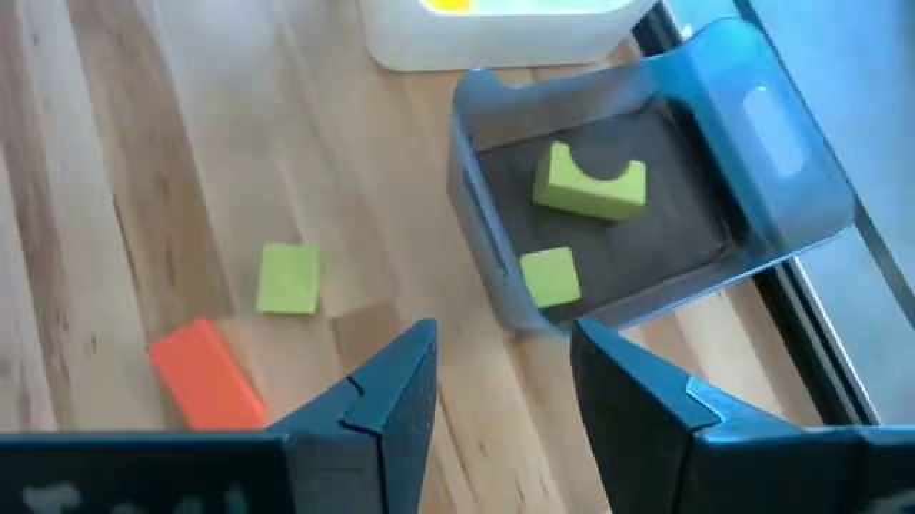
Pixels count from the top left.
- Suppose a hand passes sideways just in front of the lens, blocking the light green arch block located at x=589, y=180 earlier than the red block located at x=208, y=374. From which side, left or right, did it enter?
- right
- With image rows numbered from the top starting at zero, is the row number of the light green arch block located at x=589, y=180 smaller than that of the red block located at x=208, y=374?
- yes
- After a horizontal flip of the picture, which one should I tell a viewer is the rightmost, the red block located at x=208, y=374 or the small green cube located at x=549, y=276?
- the red block
